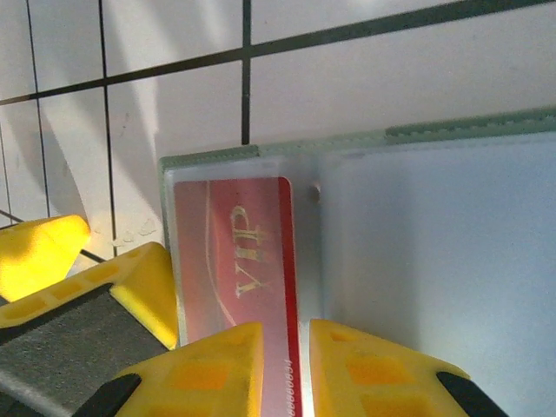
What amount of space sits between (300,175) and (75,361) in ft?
0.280

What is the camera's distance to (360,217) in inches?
3.71

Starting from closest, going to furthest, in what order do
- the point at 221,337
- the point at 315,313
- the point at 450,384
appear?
the point at 450,384 → the point at 221,337 → the point at 315,313

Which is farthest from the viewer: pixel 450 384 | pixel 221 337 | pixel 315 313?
pixel 315 313

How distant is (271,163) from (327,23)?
0.042 meters

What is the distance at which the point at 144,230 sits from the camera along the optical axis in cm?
16.8

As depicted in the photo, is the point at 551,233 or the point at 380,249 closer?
the point at 551,233

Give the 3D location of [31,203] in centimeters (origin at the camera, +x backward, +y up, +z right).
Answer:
(-27.2, 0.7, -19.7)

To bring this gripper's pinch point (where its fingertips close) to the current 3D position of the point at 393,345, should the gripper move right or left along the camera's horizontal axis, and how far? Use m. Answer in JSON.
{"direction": "right", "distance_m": 0.023}

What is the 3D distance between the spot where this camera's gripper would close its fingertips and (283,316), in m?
0.015

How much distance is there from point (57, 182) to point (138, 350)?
0.171 meters

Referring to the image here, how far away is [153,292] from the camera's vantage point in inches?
4.83

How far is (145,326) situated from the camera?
0.115 metres

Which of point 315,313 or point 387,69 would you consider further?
point 315,313

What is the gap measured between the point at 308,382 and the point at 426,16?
4.10 inches

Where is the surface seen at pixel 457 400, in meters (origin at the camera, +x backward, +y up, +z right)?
(-0.055, -0.030, 0.029)

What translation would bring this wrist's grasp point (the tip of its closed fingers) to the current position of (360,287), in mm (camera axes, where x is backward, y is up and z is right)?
(-4, 13, 21)

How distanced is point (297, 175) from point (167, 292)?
0.070 m

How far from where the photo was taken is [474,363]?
0.080 metres

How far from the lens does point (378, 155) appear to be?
8.9cm

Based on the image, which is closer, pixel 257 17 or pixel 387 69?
pixel 387 69

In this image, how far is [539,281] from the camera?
7.1 centimetres

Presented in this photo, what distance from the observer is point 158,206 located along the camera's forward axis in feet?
0.517

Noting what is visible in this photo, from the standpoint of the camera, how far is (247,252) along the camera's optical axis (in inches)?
4.50

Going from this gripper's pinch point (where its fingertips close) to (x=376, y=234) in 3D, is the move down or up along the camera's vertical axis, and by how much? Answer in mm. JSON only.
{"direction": "up", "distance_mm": 29}

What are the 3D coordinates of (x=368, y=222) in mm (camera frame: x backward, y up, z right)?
(-93, -3, 25)

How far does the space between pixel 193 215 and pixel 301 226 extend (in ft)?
0.151
